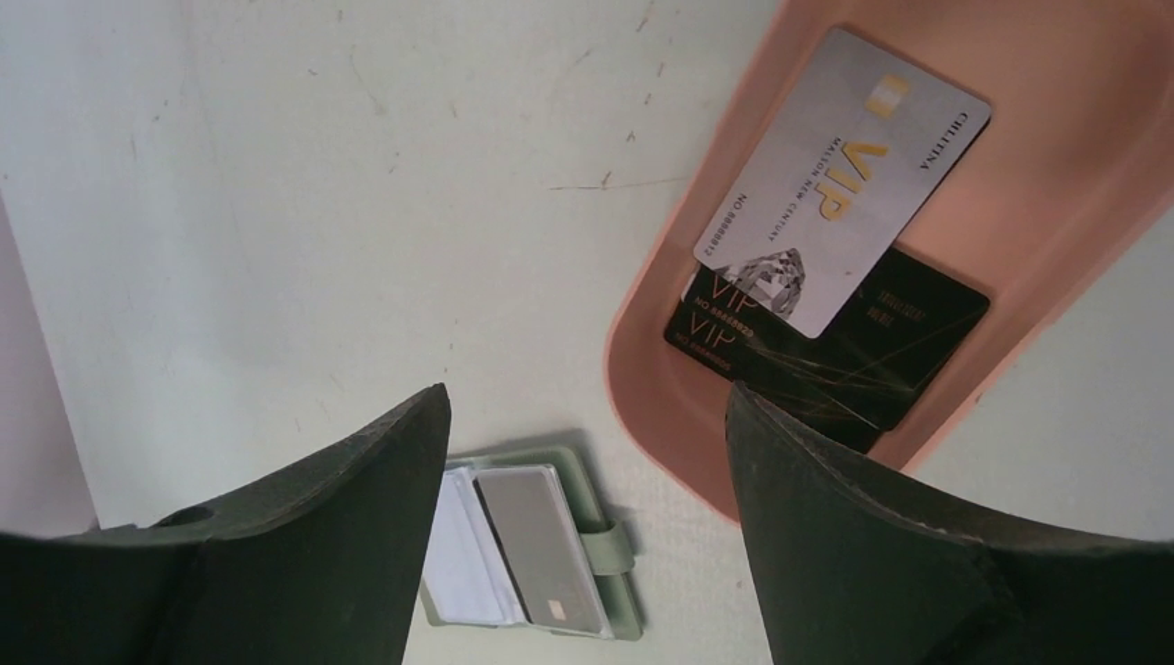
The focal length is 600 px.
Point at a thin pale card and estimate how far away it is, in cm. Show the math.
Location: (874, 125)
Opposite edges: (767, 129), (904, 225)
Apparent size = sqrt((904 - 767)^2 + (225 - 129)^2) = 167 px
True size ≈ 5.4 cm
Depth = focal length * true size / apparent size = 600 * 5.4 / 167 = 19.4 cm
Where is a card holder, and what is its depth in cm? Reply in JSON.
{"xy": [605, 541], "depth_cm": 27.8}
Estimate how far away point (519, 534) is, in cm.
30.3
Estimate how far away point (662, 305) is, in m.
0.229
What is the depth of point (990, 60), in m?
0.166
